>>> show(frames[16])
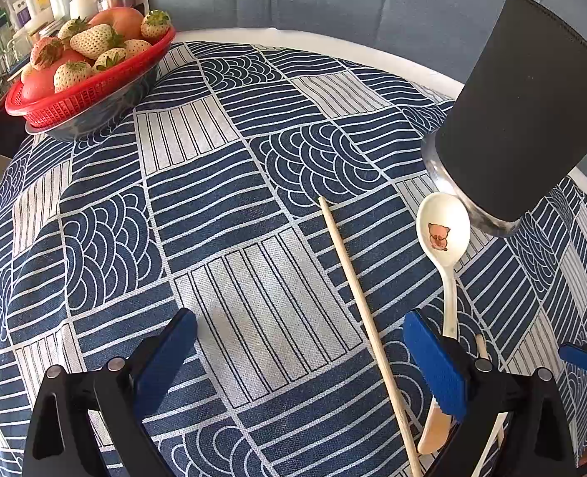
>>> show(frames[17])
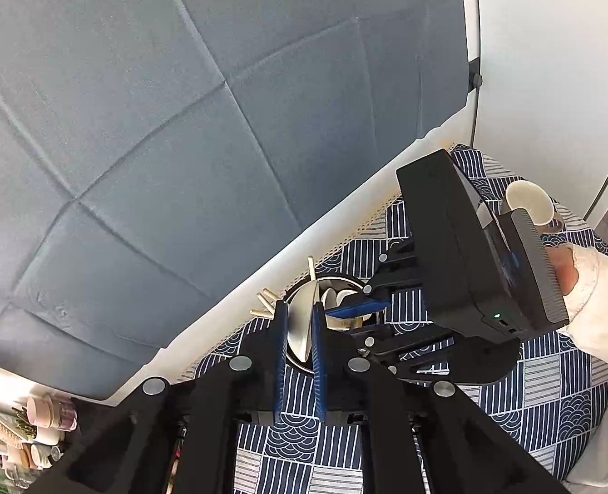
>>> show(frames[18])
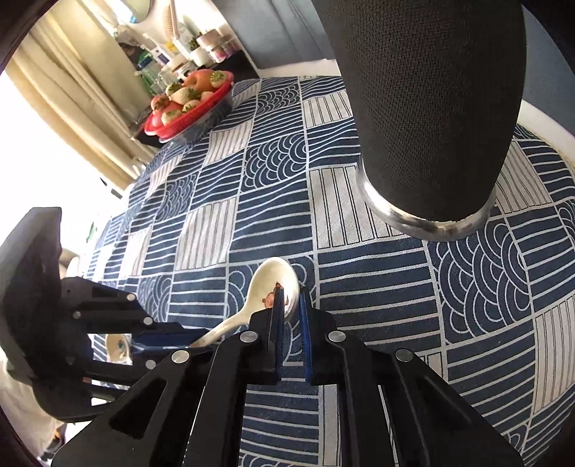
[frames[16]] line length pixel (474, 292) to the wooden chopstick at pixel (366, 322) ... 8.2 centimeters
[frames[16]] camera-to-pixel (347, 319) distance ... 12.1 centimeters
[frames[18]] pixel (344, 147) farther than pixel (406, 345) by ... 8.5 centimeters
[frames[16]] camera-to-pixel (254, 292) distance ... 12.4 centimeters
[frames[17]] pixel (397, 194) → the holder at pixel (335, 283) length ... 31.6 centimeters
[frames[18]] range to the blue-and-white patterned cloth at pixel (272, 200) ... 19.2 centimeters
